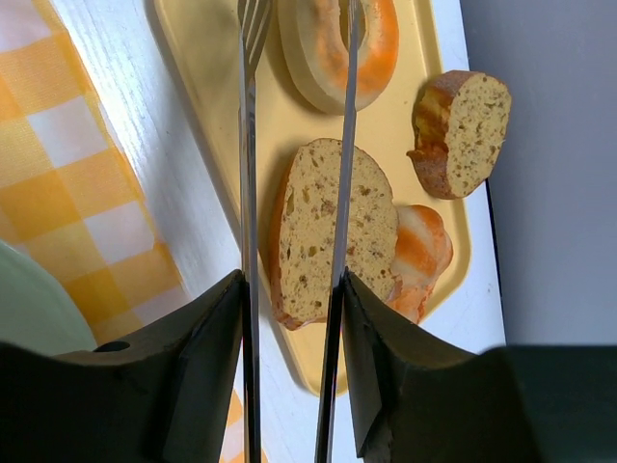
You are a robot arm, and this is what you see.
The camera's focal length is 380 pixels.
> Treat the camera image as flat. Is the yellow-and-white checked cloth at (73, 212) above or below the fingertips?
The yellow-and-white checked cloth at (73, 212) appears above the fingertips in the camera image.
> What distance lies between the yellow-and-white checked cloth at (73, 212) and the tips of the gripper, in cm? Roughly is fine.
About 11 cm from the yellow-and-white checked cloth at (73, 212).
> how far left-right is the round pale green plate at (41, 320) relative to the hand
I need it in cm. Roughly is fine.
It comes to 11 cm left.
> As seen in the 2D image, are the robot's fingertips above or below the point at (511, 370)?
In the 2D image, the robot's fingertips are above the point at (511, 370).
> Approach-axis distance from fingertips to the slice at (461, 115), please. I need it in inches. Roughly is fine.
About 7 in.
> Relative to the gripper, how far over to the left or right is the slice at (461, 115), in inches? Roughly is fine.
Looks like 5 in right.
